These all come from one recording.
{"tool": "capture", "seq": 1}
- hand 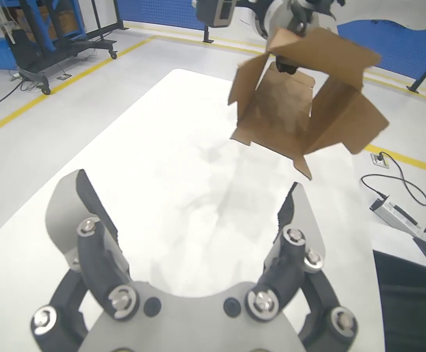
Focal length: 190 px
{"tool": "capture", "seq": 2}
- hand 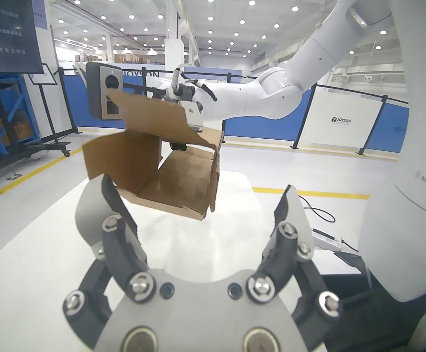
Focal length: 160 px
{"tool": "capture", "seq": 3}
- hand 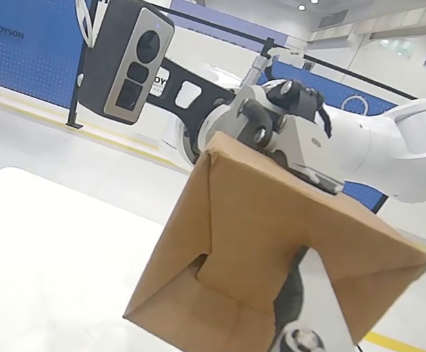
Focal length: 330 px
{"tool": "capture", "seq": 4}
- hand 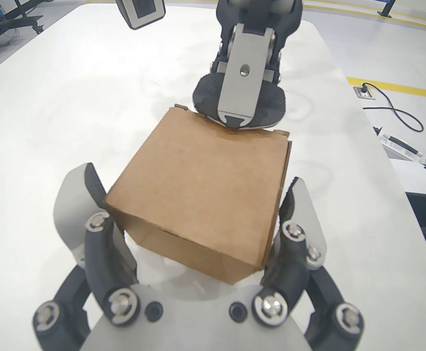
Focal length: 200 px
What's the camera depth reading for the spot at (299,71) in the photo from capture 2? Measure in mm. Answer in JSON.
{"answer_mm": 348}

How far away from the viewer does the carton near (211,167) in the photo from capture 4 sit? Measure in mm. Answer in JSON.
{"answer_mm": 113}

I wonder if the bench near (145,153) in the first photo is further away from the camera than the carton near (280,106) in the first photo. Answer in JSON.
{"answer": true}

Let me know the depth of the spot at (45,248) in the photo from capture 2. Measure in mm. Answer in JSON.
{"answer_mm": 300}

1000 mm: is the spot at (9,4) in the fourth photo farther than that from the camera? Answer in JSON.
{"answer": true}

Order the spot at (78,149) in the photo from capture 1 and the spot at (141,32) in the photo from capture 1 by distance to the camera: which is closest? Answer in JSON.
{"answer": "spot at (78,149) in the photo from capture 1"}

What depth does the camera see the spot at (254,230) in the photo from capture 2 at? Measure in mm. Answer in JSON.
{"answer_mm": 414}

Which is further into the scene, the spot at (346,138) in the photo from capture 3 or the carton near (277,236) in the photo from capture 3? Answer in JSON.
{"answer": "spot at (346,138) in the photo from capture 3"}

